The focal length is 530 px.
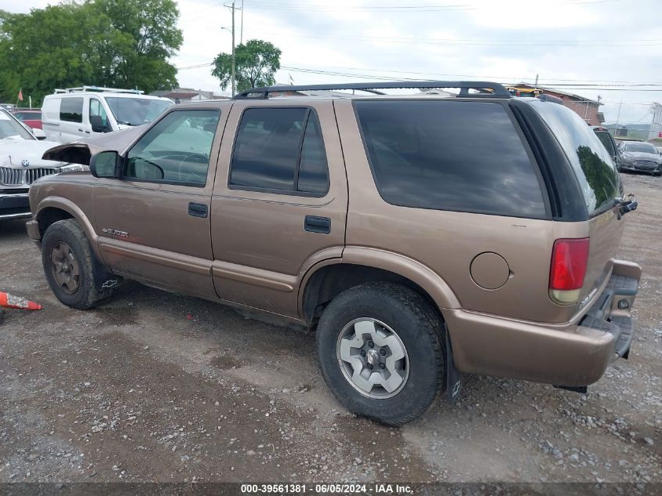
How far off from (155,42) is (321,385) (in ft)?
166

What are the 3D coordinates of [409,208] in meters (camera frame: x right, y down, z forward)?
(0.41, -0.21, 2.83)

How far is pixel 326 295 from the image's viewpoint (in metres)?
3.37

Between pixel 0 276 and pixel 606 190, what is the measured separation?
579 centimetres

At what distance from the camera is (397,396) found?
9.81 feet

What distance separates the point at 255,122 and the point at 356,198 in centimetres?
100

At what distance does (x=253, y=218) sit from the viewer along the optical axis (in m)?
3.38

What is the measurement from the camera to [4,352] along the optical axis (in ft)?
13.0

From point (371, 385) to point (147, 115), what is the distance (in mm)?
9712

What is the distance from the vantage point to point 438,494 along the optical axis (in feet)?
8.47

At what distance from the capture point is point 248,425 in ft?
10.2

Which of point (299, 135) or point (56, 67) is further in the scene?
point (56, 67)

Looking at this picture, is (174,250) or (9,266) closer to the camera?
(174,250)

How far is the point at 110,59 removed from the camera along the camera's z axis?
4374cm

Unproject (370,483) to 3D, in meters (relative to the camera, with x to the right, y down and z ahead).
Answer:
(0.20, 1.18, 2.66)

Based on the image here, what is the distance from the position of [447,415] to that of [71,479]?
6.89ft

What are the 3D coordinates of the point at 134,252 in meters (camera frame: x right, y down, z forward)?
(-1.52, 0.04, 4.12)

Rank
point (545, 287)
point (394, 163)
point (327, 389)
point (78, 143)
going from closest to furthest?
point (545, 287) < point (394, 163) < point (327, 389) < point (78, 143)

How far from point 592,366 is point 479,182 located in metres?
1.03

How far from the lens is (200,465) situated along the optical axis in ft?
9.08

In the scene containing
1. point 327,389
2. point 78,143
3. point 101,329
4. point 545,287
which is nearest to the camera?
point 545,287

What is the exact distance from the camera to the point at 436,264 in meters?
2.74

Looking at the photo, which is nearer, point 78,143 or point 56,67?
point 78,143
